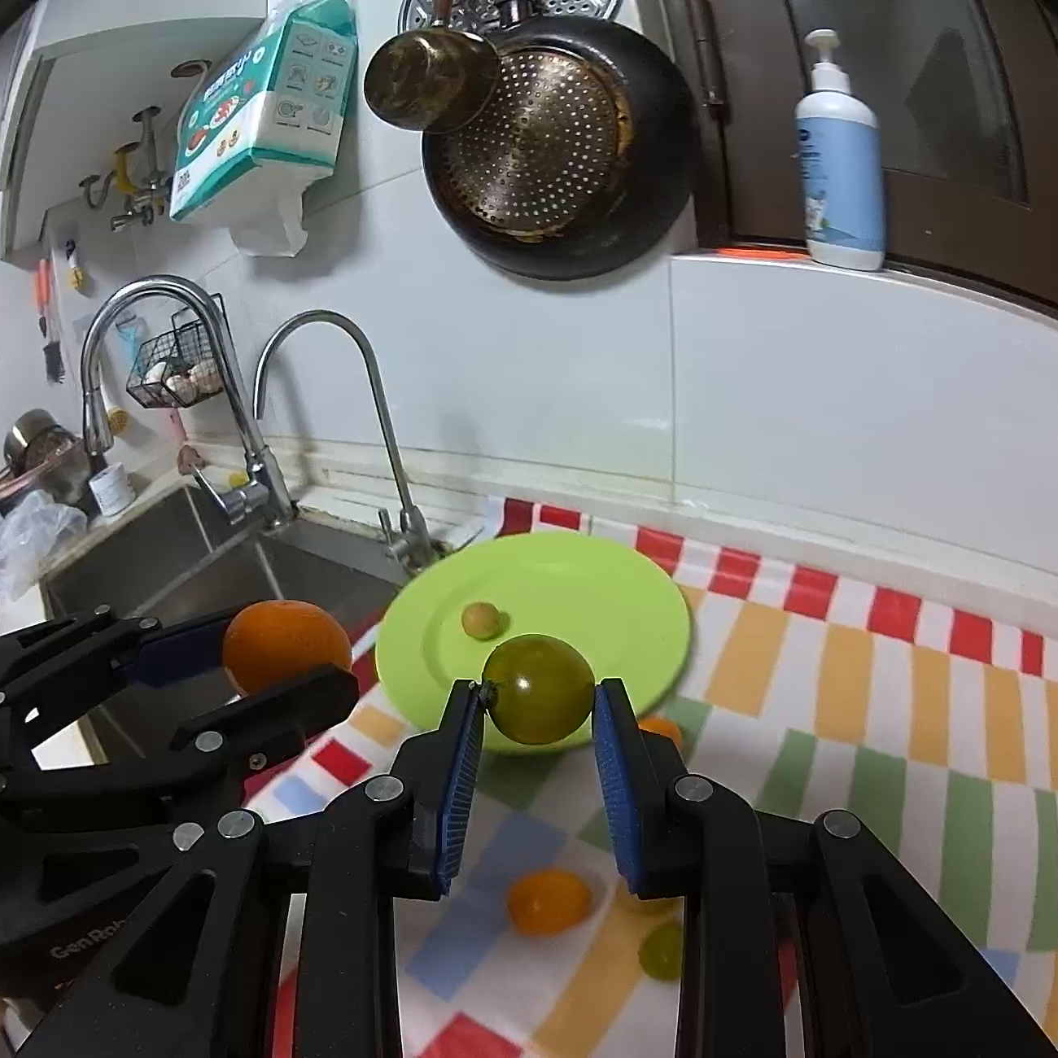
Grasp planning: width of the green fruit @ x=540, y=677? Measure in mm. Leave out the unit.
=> 24
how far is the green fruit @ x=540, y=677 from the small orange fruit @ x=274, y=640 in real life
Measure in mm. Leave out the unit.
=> 77
